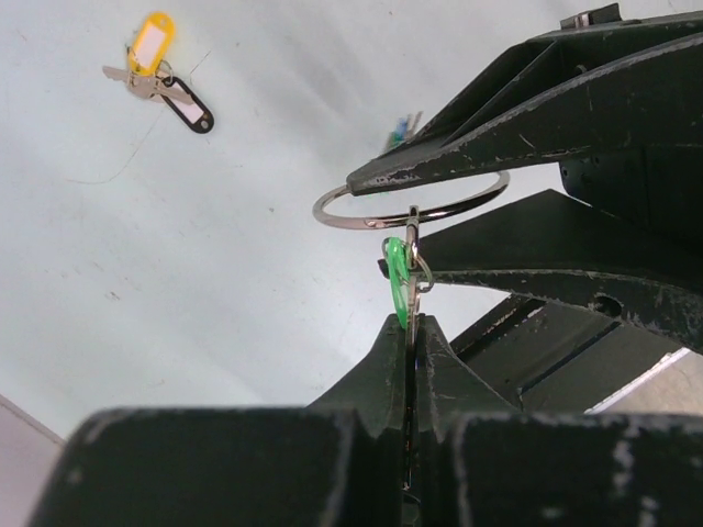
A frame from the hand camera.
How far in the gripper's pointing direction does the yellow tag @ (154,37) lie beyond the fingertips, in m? approx. 0.274 metres
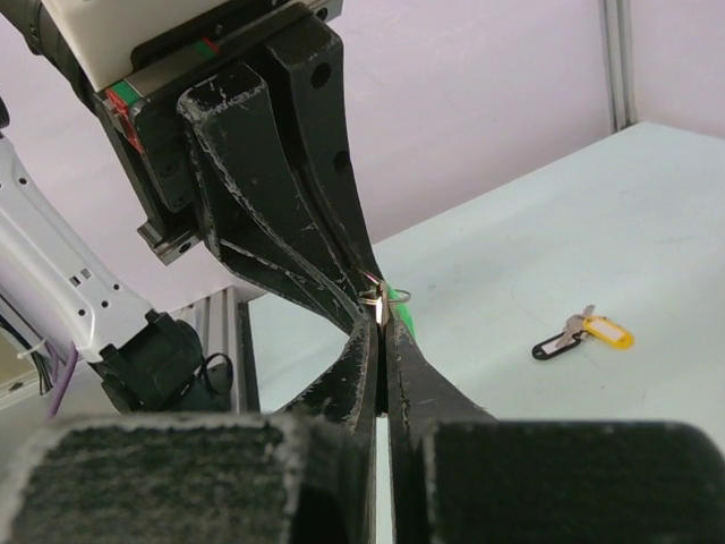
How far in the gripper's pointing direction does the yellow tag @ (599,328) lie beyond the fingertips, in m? approx. 0.169 metres
